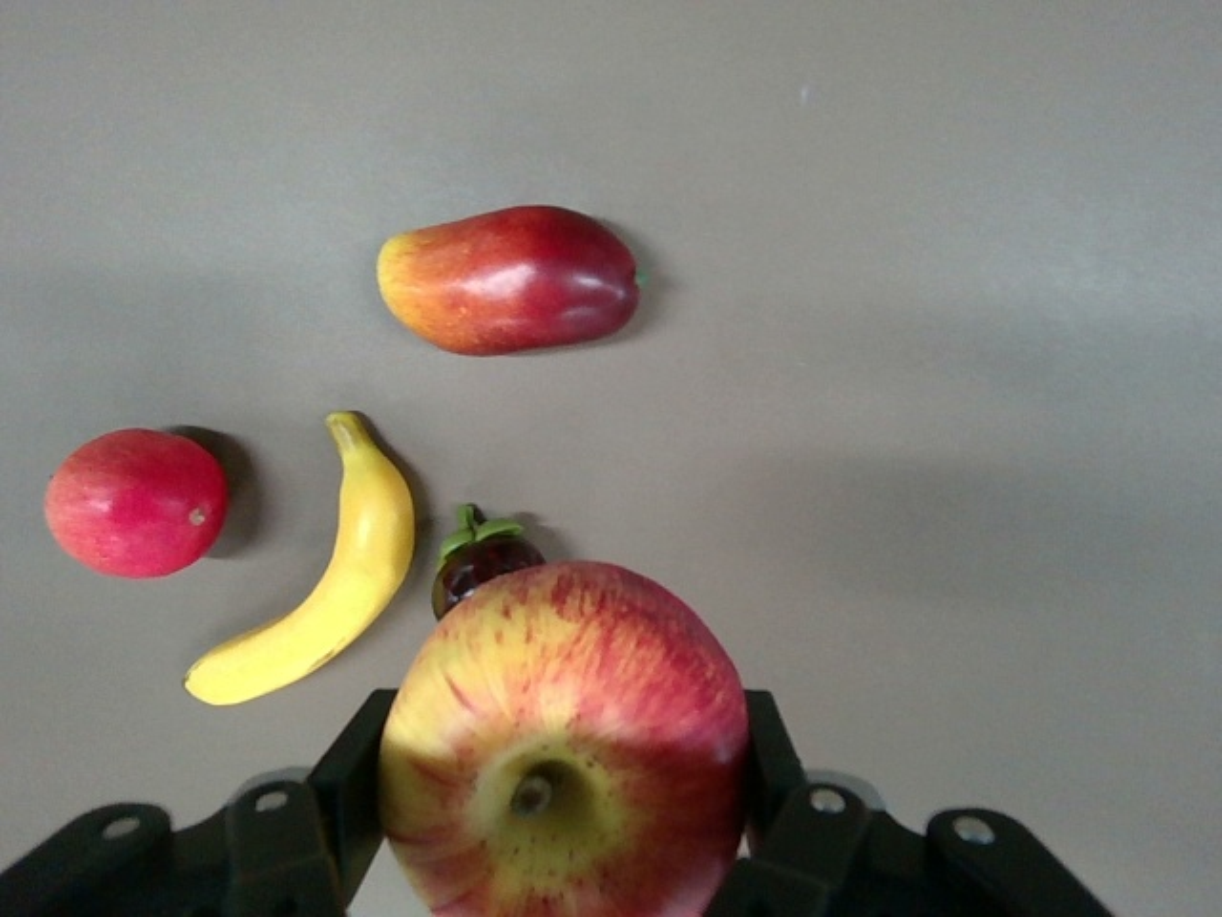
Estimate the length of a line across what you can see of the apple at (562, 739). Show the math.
Real span: about 6.4 cm
Edges: (382, 739), (747, 739)
Apparent span = 747 - 382 = 365 px
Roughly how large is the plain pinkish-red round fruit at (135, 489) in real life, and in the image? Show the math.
Real span: about 7.5 cm
Edges: (135, 428), (135, 577)
Apparent span = 577 - 428 = 149 px
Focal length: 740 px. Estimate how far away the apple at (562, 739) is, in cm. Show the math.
Depth = focal length * real span / apparent span = 740 * 6.4 / 365 = 13.0 cm
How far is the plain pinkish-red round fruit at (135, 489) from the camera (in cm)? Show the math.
Depth = focal length * real span / apparent span = 740 * 7.5 / 149 = 37.2 cm
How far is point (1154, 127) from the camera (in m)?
0.325
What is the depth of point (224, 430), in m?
0.408
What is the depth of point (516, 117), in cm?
35.3
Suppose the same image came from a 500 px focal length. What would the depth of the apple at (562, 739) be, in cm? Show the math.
Depth = focal length * real span / apparent span = 500 * 6.4 / 365 = 8.8 cm
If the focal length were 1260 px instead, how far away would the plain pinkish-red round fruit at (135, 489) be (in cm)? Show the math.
Depth = focal length * real span / apparent span = 1260 * 7.5 / 149 = 63.4 cm
